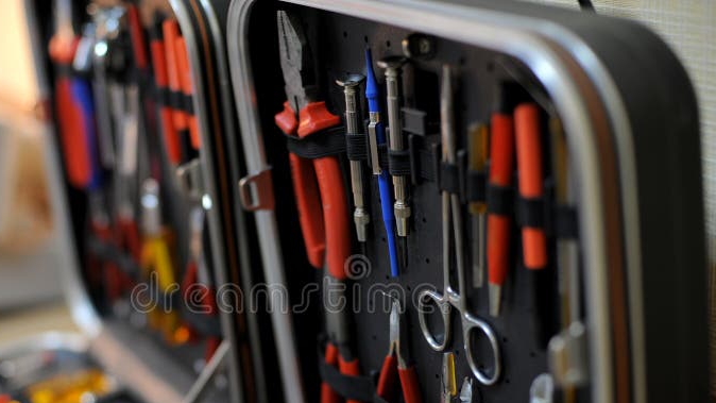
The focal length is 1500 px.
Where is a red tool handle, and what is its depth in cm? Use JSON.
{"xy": [329, 189], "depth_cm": 100.2}
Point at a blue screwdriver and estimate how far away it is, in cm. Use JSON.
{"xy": [375, 162], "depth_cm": 95.0}
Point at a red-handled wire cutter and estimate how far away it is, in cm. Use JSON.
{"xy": [317, 171], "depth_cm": 100.9}
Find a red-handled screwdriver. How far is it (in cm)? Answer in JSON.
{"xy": [498, 213], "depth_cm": 84.2}
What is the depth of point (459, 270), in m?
0.91
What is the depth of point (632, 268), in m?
0.76
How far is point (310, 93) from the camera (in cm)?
98.9
